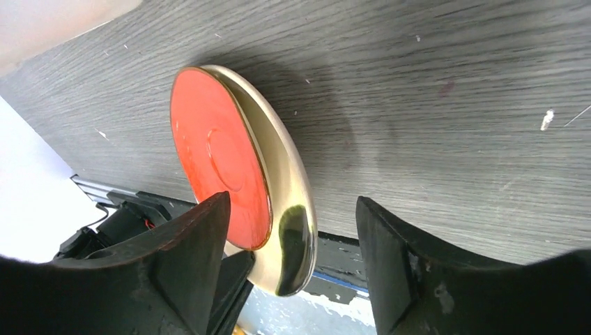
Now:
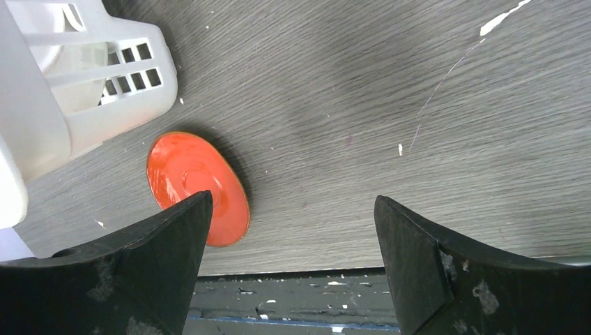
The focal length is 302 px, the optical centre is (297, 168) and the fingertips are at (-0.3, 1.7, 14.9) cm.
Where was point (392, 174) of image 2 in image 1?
[510, 155]
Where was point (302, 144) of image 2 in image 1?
[359, 81]
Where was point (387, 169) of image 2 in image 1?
[502, 147]
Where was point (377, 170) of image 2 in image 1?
[483, 145]
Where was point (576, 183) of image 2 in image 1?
out of view
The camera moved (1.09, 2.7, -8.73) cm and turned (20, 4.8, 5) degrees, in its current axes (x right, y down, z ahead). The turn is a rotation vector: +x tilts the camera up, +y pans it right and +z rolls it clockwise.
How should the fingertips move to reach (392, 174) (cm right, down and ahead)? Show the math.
In image 1: (510, 155)
Lens distortion: small
With the camera's turn undone = (510, 155) rotated by (-20, -4.8, -5) degrees = (483, 243)
Parallax in x = 483 − 392 = 91 px
Pixels from centre = 483 − 297 = 186 px
Depth = (focal length × move right − pixels from centre × move ahead) / parallax = (302 × 1.09 − 186 × (-8.73)) / 91 = (329.18 − (-1623.78)) / 91 = 1952.96 / 91 = 21.5 cm
Right of the camera = (x − centre x) × depth / focal length = (392 − 297) × 21.5 / 302 = 6.8 cm
Down from the camera = (y − centre y) × depth / focal length = (174 − 168) × 21.5 / 302 = 0.4 cm
From the fingertips = (right, down, depth) − fingertips = (6.8, 0.4, 21.5) − (-0.3, 1.7, 14.9) = (7.1, -1.3, 6.6) cm
Between the fingers? no
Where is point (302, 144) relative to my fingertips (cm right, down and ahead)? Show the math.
In image 1: (359, 81)
Lens distortion: small
With the camera's turn undone = (359, 81) rotated by (-20, -4.8, -5) degrees = (328, 185)
Parallax in y = 185 − 144 = 41 px
Pixels from centre = 185 − 168 = 17 px
Depth = (focal length × move down − pixels from centre × move ahead) / parallax = (302 × 2.7 − 17 × (-8.73)) / 41 = (815.4 − (-148.41)) / 41 = 963.81 / 41 = 23.5 cm
Right of the camera = (x − centre x) × depth / focal length = (302 − 297) × 23.5 / 302 = 0.4 cm
Down from the camera = (y − centre y) × depth / focal length = (144 − 168) × 23.5 / 302 = -1.9 cm
From the fingertips = (right, down, depth) − fingertips = (0.4, -1.9, 23.5) − (-0.3, 1.7, 14.9) = (0.7, -3.6, 8.6) cm
Between the fingers? no
